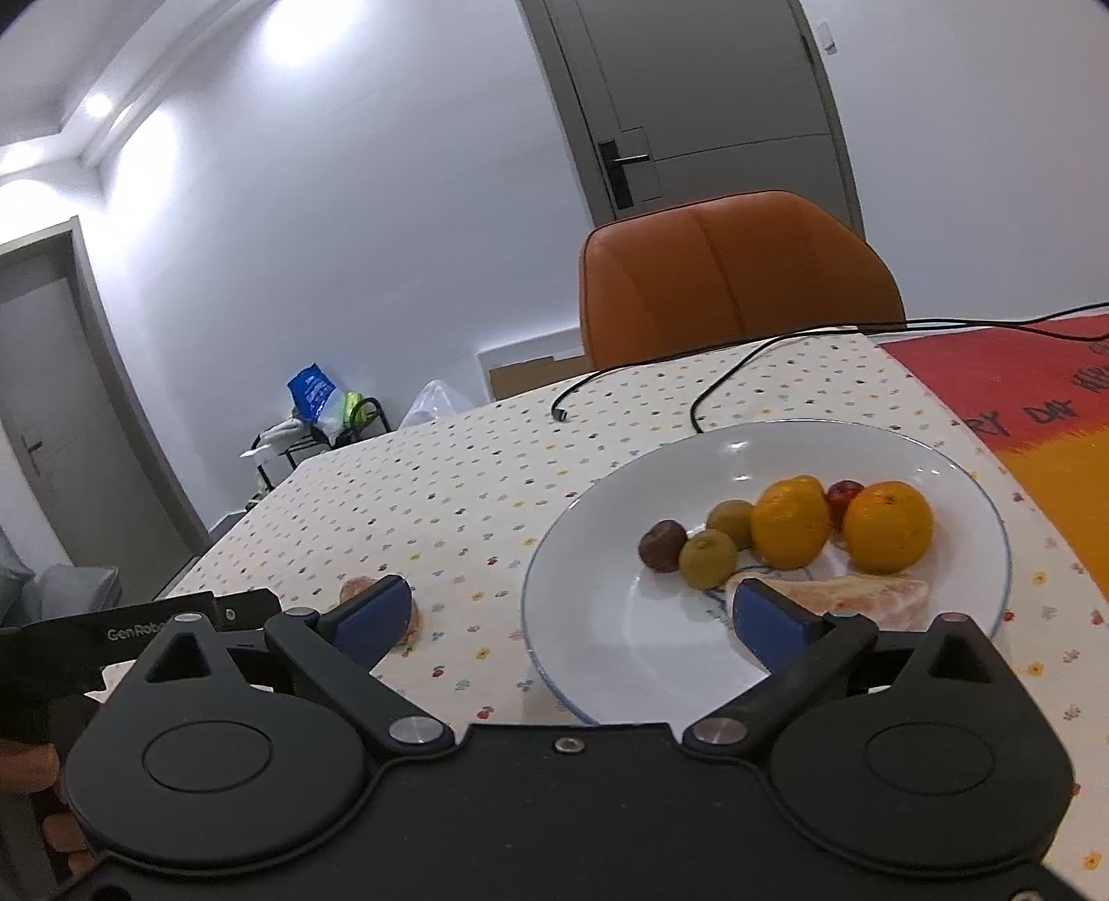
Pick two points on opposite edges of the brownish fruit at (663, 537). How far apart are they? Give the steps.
Physical span ≈ 2.6 cm
Edges: (653, 570), (669, 519)
Span in the image = sqrt((669 - 653)^2 + (570 - 519)^2) = 53 px
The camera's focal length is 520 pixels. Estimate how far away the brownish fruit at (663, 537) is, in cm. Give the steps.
Depth = focal length * physical span / span in the image = 520 * 2.6 / 53 = 25.5 cm
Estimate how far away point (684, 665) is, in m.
0.198
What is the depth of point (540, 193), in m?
1.551
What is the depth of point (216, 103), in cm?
144.1
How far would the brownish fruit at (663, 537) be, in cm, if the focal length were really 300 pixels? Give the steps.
Depth = focal length * physical span / span in the image = 300 * 2.6 / 53 = 14.7 cm
